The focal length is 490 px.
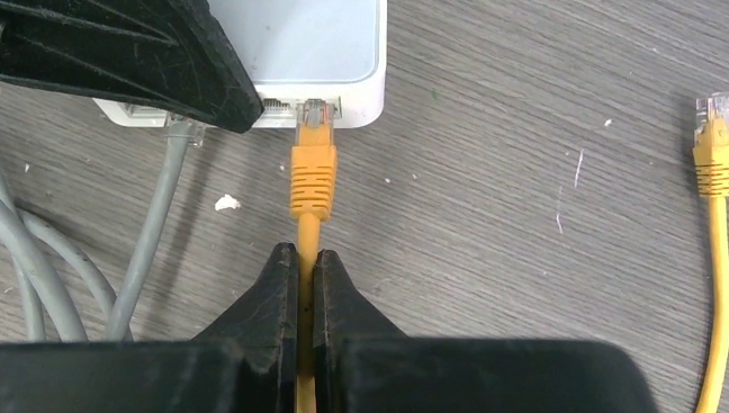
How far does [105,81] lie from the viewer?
0.436ft

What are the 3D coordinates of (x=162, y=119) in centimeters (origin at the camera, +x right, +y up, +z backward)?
(-7.5, 3.2, -17.3)

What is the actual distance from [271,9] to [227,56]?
0.033 m

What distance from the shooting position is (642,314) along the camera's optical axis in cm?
22.4

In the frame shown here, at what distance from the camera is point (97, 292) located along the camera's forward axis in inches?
7.23

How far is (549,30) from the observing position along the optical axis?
0.225 meters

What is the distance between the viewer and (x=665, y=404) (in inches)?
8.77

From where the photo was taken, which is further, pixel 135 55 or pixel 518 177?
pixel 518 177

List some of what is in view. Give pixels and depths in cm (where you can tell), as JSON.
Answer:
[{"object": "grey cable", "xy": [174, 151]}, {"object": "yellow plug", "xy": [314, 167], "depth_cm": 13.9}, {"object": "switch port", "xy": [276, 106], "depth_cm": 16.3}]

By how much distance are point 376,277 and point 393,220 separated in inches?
0.99

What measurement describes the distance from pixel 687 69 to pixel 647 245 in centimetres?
8.4

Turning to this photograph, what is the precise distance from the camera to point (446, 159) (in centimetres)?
21.4

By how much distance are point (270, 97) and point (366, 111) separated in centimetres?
3.2

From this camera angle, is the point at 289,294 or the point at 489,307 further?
the point at 489,307

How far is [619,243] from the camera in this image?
22.4 centimetres

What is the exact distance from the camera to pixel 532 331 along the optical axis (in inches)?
8.47

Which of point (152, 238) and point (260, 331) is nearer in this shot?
point (260, 331)

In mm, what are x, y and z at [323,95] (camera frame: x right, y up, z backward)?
(-13, 35, -153)
